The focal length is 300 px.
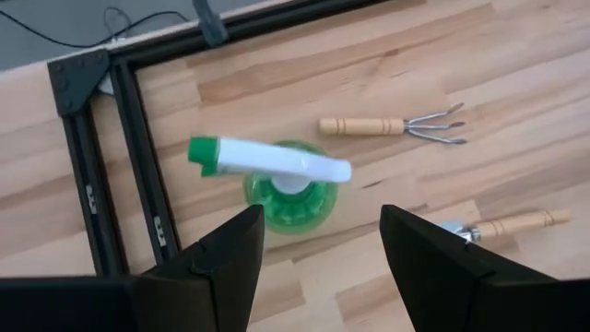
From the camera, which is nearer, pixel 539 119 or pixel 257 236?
pixel 257 236

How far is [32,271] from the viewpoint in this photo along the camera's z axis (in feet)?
0.943

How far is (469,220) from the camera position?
318mm

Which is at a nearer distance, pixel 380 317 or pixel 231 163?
pixel 231 163

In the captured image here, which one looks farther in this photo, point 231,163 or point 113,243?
point 113,243

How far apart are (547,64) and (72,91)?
1.749 feet

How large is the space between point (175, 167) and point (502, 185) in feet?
1.168

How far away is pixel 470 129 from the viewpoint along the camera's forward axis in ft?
1.101

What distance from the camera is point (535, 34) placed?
0.360 metres

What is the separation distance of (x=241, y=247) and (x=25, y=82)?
38.3 cm

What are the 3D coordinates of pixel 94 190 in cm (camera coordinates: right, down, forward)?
(-19.8, 2.1, 28.9)

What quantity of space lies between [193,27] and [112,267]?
258 mm

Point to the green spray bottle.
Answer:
(290, 180)

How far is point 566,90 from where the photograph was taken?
34.9cm

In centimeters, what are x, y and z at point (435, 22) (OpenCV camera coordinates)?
(16.7, -17.6, 35.7)

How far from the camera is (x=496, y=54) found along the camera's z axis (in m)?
0.353

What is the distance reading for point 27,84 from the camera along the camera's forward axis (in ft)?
1.041

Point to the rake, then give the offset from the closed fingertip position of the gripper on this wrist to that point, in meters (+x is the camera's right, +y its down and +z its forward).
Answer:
[392,126], offset (0.092, -0.064, 0.210)

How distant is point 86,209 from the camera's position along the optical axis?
28.4 cm
